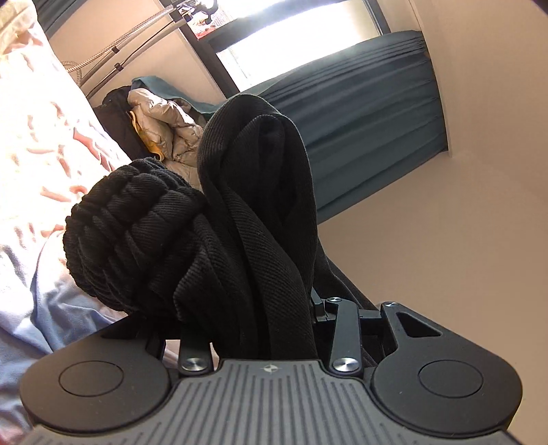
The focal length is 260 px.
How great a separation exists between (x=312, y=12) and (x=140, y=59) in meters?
1.201

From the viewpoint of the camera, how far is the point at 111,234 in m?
0.084

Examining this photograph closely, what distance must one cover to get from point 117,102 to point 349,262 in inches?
65.30

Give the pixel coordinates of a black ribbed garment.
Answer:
[247,212]

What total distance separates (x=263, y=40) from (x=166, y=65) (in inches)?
26.25

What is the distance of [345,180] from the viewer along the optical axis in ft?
6.275

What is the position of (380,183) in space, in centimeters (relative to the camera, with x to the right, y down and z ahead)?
(89.8, -36.9, 198.2)

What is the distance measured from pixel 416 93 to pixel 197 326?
84.34 inches

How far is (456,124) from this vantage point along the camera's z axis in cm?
167.3

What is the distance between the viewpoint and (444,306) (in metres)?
1.106

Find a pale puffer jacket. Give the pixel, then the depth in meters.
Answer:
(168, 123), 1.003 meters

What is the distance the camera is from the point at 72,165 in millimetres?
311

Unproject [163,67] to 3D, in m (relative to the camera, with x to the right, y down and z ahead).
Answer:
(-0.657, -0.976, 1.237)

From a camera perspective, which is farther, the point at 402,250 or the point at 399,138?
the point at 399,138

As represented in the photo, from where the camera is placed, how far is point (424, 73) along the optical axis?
145.2cm

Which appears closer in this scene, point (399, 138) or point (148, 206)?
point (148, 206)

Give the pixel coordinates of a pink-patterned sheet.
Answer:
(45, 130)

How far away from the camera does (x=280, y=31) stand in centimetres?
137.7

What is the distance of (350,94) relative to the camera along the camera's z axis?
1.504 meters

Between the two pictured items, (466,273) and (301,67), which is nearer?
(466,273)
